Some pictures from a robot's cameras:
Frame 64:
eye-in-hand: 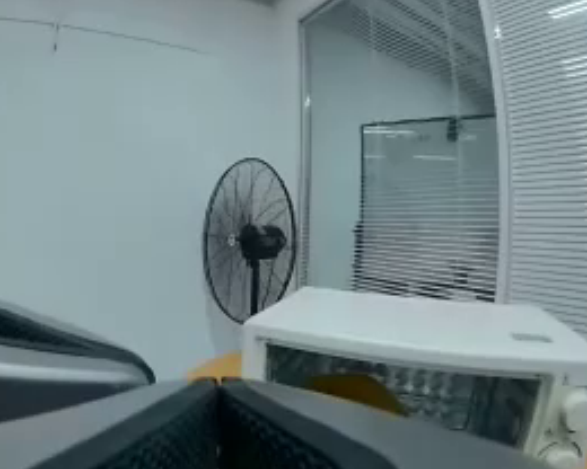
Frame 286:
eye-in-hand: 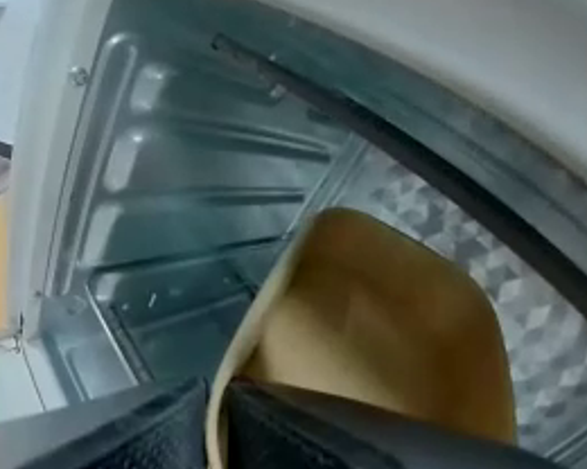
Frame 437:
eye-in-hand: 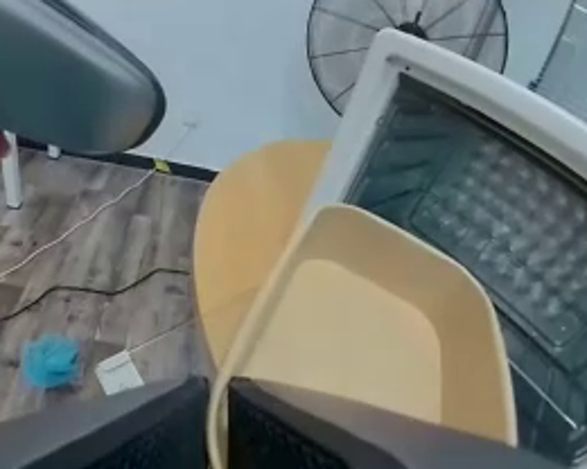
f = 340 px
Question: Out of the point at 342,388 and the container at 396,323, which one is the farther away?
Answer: container at 396,323

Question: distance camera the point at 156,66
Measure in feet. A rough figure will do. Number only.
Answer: 5

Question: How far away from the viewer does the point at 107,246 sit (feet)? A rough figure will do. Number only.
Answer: 4

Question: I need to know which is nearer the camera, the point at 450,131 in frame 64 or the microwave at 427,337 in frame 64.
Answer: microwave at 427,337 in frame 64

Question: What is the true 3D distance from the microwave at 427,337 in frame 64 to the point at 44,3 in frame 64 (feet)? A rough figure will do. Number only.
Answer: 7

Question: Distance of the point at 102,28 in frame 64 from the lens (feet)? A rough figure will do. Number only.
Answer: 5

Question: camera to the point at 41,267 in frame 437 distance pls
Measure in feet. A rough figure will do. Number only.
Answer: 3

